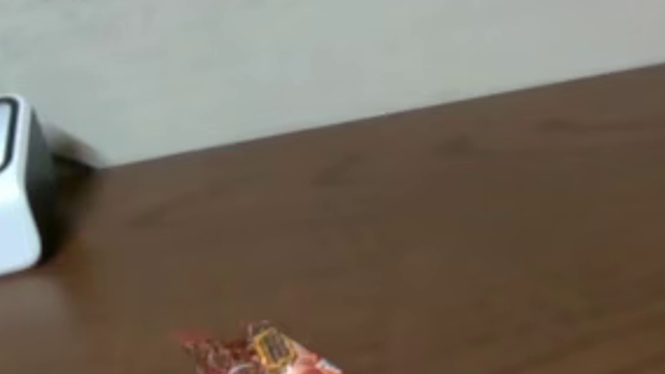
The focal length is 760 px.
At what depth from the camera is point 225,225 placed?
0.511 m

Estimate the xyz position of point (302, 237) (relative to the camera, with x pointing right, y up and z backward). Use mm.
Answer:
(-20, -33, -482)

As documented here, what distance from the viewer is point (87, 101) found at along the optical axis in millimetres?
591

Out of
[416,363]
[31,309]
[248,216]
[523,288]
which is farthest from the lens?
[248,216]

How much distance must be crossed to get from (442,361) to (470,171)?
7.48 inches

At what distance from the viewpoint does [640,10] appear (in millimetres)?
582

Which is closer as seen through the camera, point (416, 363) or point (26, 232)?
point (416, 363)

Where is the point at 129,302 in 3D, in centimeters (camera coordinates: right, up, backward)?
(-12.3, -7.0, -44.9)

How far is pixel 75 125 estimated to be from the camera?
600 millimetres

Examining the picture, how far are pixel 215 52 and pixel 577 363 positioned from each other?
0.357 m

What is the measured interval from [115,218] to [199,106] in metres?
0.113

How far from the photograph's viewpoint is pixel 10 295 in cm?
47.6

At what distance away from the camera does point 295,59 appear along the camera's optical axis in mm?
584

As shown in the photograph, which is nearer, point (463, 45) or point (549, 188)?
point (549, 188)

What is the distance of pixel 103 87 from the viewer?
0.587 metres

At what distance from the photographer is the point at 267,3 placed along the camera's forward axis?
22.18 inches

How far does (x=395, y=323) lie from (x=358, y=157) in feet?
0.656

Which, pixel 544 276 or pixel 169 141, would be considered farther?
pixel 169 141

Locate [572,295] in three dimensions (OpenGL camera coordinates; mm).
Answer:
(123, -56, -390)

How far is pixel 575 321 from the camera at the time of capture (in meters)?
0.371

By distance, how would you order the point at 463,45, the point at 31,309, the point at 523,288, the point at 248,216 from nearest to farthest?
the point at 523,288, the point at 31,309, the point at 248,216, the point at 463,45

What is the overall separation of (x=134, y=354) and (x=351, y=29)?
295 mm

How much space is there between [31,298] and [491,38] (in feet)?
1.239
